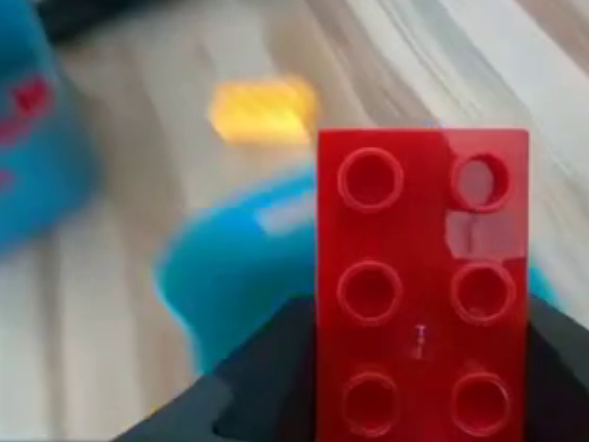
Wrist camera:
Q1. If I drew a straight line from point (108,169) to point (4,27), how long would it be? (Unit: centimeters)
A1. 16.2 centimeters.

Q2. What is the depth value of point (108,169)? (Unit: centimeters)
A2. 44.3 centimeters.

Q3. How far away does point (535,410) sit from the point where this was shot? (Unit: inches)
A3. 3.1 inches.

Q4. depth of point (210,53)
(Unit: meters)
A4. 0.490 meters.

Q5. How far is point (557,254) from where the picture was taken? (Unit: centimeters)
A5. 30.3 centimeters.

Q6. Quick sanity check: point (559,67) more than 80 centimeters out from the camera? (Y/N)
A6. N.

